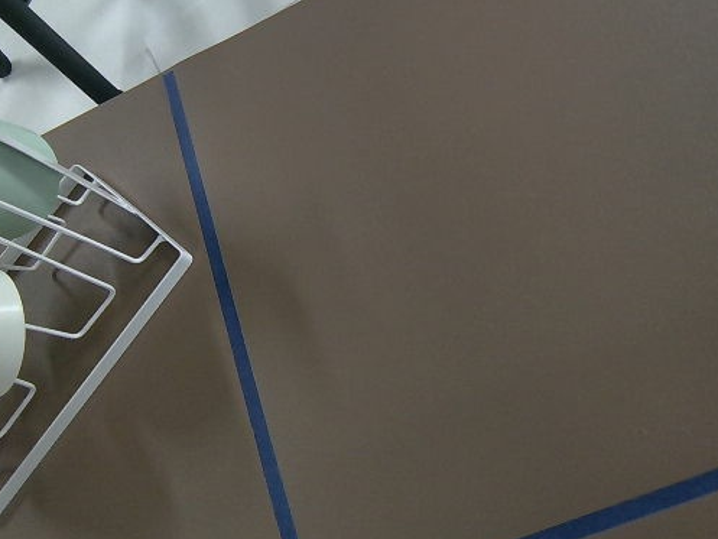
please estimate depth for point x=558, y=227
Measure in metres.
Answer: about 0.395 metres
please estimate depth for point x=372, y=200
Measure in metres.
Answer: about 0.438 metres
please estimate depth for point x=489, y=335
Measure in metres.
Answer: about 0.391 metres
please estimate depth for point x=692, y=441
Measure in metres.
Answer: about 0.345 metres
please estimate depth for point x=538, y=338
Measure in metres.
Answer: about 0.382 metres
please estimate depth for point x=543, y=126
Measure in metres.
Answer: about 0.415 metres
